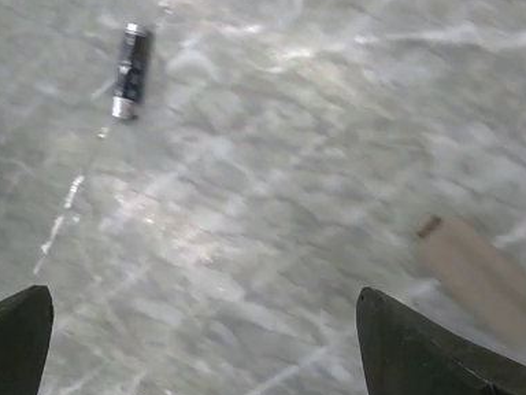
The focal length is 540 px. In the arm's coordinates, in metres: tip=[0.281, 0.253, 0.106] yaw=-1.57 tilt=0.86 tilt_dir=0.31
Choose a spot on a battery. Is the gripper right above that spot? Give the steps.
Battery: at (136, 37)
Spot straight below the gripper: (282, 260)
Offset right in the image ≈ -0.067 m
Offset up in the image ≈ 0.100 m
Image right, in the arm's axes = (cos(yaw), sin(yaw)) = (cos(-1.57), sin(-1.57)) = (0.001, -1.000)
Image up, in the arm's axes = (-sin(yaw), cos(yaw)) = (1.000, 0.001)
Move = offset right · image right + offset up · image up = -0.067 · (0.001, -1.000) + 0.100 · (1.000, 0.001) = (0.100, 0.067) m
Target = tip + move = (0.281, 0.253) + (0.100, 0.067) = (0.381, 0.320) m
Distance to move = √(0.100² + 0.067²) = 0.120 m
Lined up (within 0.02 m)? 0.120 ≥ 0.02, so no
